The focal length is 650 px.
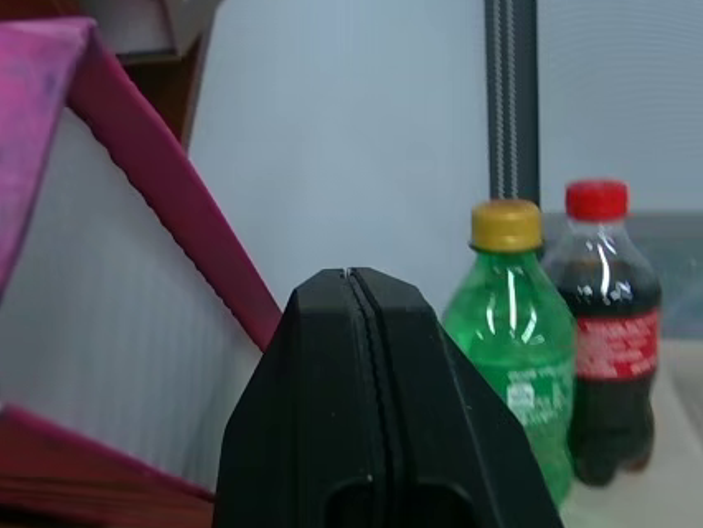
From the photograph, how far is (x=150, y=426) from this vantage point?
81 millimetres

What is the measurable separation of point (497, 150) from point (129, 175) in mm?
689

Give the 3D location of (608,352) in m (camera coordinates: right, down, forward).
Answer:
(0.133, 0.046, 0.355)

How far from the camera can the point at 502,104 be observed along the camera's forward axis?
2.361 ft

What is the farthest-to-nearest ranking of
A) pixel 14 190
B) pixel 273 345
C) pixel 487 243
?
pixel 487 243
pixel 273 345
pixel 14 190

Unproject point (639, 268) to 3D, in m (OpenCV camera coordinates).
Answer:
(0.151, 0.002, 0.359)

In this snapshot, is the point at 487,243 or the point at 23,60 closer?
the point at 23,60

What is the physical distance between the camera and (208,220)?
85 millimetres

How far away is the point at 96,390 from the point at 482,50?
0.700 meters

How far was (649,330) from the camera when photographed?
0.356 metres

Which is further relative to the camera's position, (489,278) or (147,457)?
(489,278)

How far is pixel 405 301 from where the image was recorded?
0.258 ft

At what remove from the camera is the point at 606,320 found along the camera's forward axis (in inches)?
13.84

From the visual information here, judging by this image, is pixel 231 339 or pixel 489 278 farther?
pixel 489 278

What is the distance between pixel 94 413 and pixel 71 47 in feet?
0.123

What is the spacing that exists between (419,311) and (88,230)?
0.038m

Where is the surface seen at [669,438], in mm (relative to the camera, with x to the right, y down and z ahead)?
(191, 105, 417)

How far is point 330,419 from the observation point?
0.063 metres

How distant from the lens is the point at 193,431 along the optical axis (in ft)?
0.304

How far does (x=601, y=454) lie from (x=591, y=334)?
2.77 inches

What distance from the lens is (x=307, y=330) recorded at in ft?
0.236

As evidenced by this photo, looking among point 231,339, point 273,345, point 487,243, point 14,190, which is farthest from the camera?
point 487,243
